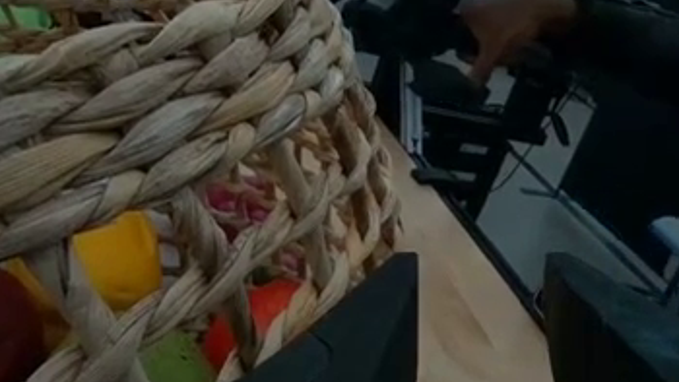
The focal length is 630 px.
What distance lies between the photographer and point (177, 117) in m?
0.10

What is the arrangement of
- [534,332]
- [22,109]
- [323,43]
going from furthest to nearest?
[534,332] > [323,43] > [22,109]

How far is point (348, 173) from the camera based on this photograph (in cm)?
14.7

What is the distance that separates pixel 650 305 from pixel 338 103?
8.0 centimetres

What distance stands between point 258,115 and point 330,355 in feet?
0.18

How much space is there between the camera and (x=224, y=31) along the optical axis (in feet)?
0.35

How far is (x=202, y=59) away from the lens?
0.11 m

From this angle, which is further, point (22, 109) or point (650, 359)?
point (22, 109)

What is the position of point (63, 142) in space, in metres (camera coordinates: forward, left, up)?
(0.092, 0.037, 0.007)

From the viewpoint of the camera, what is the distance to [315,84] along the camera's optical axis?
12.6cm

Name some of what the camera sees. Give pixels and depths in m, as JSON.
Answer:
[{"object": "basket wall", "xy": [97, 113], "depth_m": 0.094}]

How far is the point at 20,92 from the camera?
9.1 centimetres

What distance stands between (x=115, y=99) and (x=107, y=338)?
36mm

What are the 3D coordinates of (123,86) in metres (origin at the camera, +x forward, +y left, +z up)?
(0.095, 0.031, 0.015)

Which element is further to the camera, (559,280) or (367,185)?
(367,185)

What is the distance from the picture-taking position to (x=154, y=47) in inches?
3.91

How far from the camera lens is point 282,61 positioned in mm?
120
